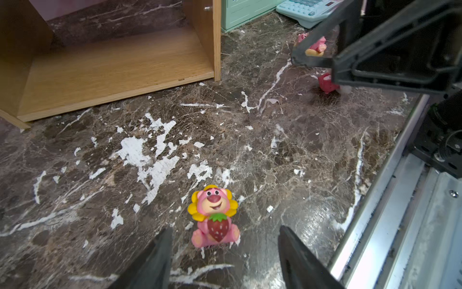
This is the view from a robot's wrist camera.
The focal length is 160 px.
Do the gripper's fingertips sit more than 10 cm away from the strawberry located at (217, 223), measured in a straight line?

No.

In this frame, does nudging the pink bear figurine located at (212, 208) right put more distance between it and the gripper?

No.

